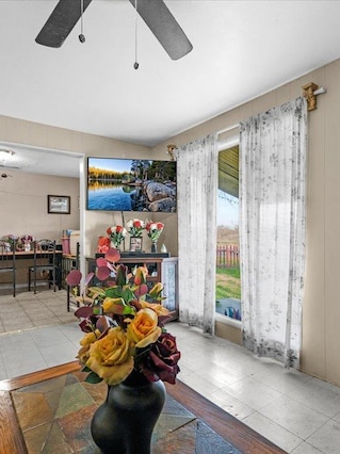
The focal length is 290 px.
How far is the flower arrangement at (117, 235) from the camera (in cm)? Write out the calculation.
Edges: (118, 225), (119, 249)
Physical size ~ 30.1 cm
Size in pixels = sqrt((119 - 118)**2 + (249 - 225)**2) = 24 px
Depth = focal length * physical size / size in pixels = 290 * 30.1 / 24 = 363.7 cm
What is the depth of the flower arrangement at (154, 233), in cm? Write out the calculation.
Edges: (154, 221), (154, 242)
Physical size ~ 26.5 cm
Size in pixels = 242 - 221 = 21 px
Depth = focal length * physical size / size in pixels = 290 * 26.5 / 21 = 366.0 cm
